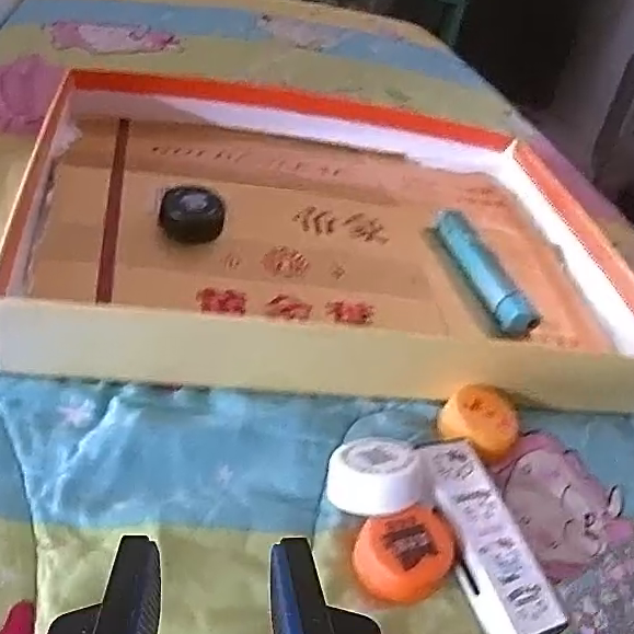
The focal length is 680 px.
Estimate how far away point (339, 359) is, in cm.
23.6
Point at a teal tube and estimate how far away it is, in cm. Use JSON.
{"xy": [508, 306], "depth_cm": 29.5}
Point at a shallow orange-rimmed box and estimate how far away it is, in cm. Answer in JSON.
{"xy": [65, 315], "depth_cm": 21.3}
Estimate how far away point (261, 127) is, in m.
0.403
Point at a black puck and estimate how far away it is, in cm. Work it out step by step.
Location: (192, 216)
Edges: (158, 215), (225, 215)
Size in pixels = 225 - 158 = 67 px
Physical size ≈ 3.0 cm
Depth = focal length * physical size / size in pixels = 680 * 3.0 / 67 = 30.4 cm
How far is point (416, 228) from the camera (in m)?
0.344
